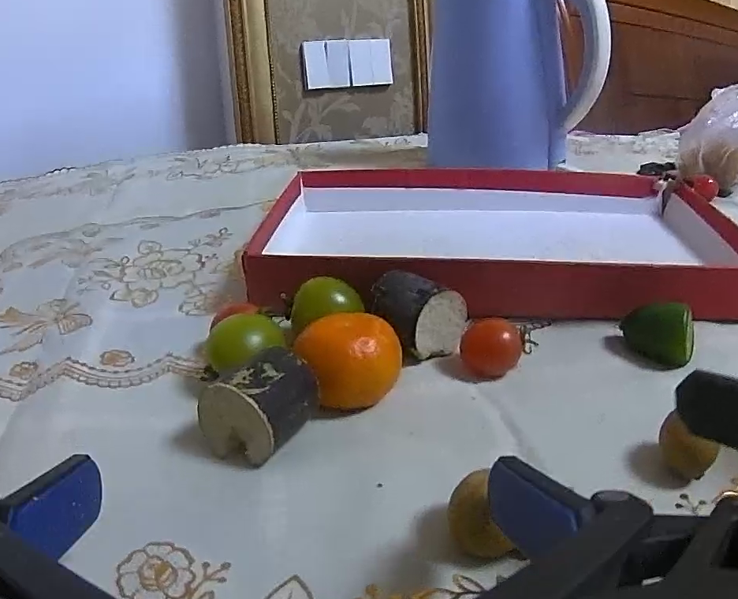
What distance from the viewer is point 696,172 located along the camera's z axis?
0.57 meters

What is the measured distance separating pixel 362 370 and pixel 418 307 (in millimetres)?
47

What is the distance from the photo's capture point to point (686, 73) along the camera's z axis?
1.36 meters

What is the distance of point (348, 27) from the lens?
1.01 m

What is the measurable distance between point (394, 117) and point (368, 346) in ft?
3.15

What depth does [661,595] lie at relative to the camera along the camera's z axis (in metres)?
0.07

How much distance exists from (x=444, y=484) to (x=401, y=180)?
315 mm

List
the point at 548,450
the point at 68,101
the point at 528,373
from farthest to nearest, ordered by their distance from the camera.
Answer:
the point at 68,101
the point at 528,373
the point at 548,450

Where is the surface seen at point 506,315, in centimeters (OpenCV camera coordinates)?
(7.4, 0.8, 30.9)

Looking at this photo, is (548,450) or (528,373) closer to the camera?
(548,450)

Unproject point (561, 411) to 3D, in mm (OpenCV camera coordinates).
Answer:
(82, 46, 235)

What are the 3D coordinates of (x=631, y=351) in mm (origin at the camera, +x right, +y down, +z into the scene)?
(134, 25, 278)

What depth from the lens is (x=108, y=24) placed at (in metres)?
0.90

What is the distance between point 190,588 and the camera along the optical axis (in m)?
0.15

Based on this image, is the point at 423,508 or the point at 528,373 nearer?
the point at 423,508

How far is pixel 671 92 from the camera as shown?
133.6 cm

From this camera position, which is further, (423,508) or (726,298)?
(726,298)

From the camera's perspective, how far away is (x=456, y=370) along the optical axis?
0.878 ft

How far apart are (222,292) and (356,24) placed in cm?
84.1

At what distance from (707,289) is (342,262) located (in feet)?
0.67

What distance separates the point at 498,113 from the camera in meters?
0.54

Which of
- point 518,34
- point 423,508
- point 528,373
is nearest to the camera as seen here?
point 423,508

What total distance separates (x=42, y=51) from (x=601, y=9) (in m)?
0.90
